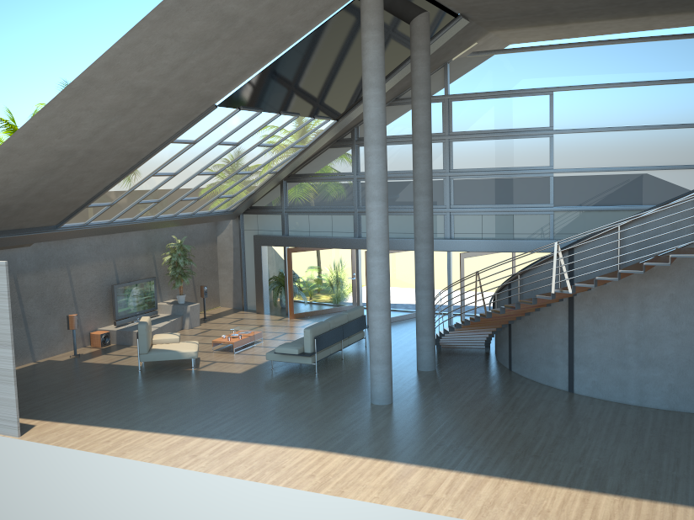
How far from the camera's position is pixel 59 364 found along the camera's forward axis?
1615 cm

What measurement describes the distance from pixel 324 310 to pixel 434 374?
710cm

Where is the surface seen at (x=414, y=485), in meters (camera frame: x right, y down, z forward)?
(0.85, 2.84, 9.42)

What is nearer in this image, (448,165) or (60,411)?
(60,411)

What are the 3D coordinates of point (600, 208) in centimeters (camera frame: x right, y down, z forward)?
(575, -118, 1705)

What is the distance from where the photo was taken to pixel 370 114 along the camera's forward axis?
481 inches

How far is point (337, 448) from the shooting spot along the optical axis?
10.8 meters

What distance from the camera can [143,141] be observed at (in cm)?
1346

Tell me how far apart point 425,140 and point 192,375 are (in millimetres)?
6549

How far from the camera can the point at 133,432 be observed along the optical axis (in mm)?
11695

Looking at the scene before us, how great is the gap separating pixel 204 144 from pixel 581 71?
28.3ft

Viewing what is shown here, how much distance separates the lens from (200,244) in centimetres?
2188

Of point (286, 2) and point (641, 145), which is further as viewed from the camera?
point (641, 145)

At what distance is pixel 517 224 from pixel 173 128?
8.51 metres

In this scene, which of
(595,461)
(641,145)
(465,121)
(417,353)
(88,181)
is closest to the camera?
(595,461)

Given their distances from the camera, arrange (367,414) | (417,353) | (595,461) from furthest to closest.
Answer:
(417,353), (367,414), (595,461)

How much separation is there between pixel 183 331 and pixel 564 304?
10.2 m

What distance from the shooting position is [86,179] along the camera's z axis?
13.8 m

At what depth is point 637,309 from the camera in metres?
12.2

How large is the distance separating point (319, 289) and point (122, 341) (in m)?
5.70

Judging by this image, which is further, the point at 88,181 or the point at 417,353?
the point at 417,353

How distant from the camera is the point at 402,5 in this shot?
13221 millimetres

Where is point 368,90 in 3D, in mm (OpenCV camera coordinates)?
(350, -2771, 12167)
